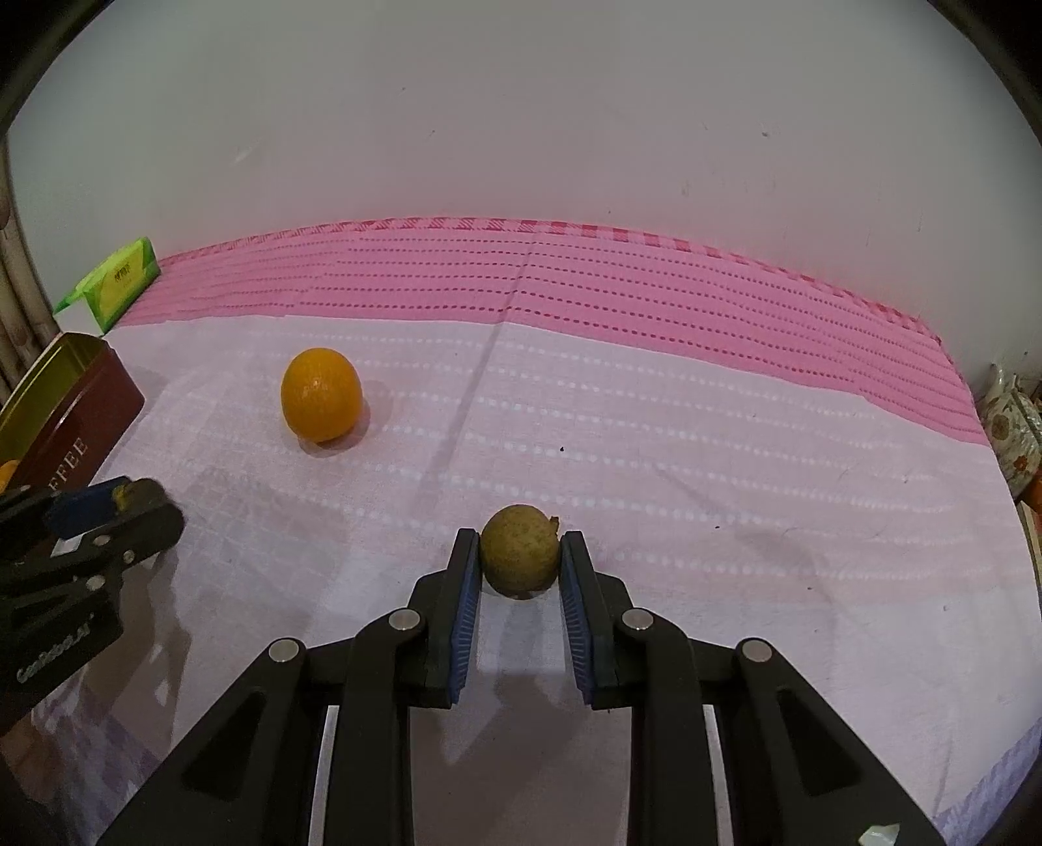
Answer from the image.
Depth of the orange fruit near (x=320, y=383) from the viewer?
Its depth is about 13.9 centimetres.
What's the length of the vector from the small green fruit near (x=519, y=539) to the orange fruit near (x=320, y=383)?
My estimate is 9.5 centimetres.
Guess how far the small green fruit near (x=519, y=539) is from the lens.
10.8 centimetres or so.
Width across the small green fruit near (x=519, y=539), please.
Close to 2.2 centimetres.
